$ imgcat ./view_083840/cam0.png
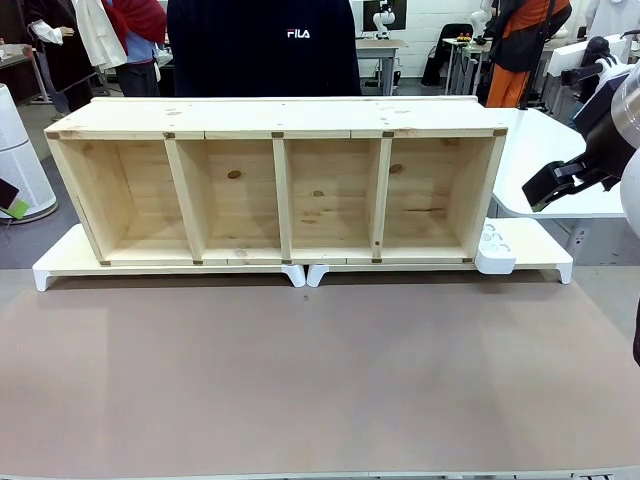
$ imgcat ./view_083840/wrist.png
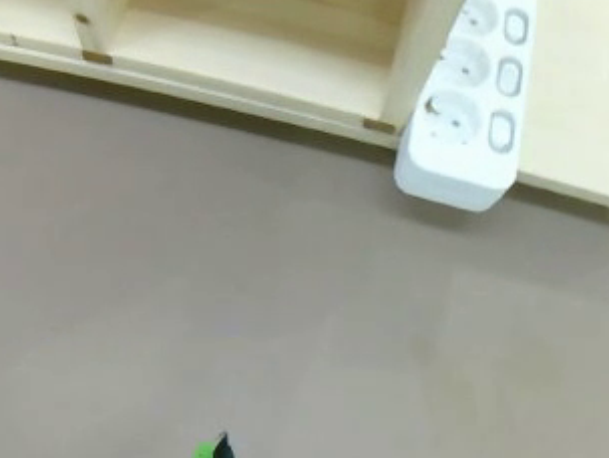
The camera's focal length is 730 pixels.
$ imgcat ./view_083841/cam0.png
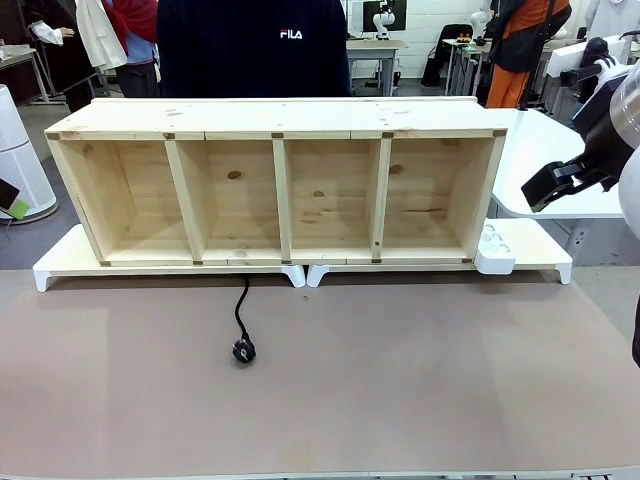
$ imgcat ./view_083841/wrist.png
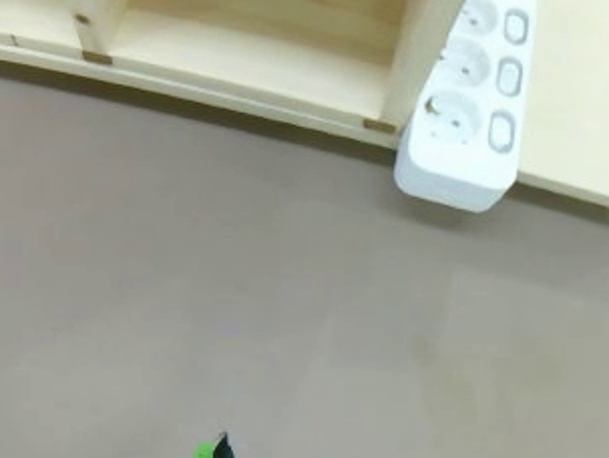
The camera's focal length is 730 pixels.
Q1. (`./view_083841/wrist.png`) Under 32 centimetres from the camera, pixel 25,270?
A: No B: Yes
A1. A

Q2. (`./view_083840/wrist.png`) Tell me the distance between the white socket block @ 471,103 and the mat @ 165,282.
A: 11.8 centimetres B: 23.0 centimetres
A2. B

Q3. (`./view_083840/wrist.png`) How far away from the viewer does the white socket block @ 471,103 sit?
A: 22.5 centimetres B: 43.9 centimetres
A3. B

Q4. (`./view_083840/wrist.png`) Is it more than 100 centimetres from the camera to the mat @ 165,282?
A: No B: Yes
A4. A

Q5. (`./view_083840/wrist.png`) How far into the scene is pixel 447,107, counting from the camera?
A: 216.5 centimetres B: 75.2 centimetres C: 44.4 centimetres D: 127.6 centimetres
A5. C

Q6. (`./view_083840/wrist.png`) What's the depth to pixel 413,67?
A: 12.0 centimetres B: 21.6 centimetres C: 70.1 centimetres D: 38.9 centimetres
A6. D

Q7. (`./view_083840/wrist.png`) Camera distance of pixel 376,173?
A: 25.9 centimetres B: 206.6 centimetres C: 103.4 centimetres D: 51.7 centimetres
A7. D

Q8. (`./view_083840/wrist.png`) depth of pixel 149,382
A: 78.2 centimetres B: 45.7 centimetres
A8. B

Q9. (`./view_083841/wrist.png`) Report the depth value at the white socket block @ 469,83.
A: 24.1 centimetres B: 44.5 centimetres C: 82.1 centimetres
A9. B

